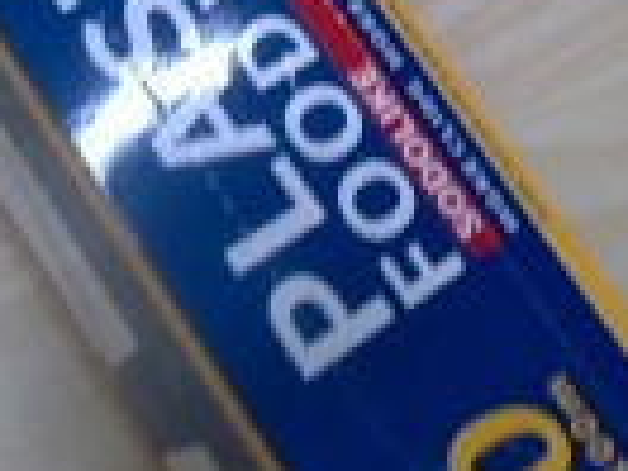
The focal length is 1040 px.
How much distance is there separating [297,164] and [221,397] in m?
0.031

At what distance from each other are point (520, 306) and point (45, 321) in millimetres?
72

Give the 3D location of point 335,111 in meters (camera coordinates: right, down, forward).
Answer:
(0.002, -0.016, 0.135)

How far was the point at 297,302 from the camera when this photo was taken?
0.127m

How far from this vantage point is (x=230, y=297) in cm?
12.4

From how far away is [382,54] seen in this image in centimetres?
14.0

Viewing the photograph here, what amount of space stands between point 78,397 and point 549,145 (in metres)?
0.105

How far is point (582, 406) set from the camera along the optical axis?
0.137 m

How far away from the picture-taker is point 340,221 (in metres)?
0.132

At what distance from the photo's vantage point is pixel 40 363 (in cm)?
15.8

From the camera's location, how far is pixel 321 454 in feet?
0.403

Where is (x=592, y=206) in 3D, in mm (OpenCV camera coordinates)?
(52, -6, 210)

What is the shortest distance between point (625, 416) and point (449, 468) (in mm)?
25

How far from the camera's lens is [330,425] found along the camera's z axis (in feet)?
0.408

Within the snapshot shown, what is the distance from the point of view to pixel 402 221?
135 millimetres

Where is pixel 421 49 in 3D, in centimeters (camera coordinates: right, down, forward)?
(1.4, -2.5, 14.3)
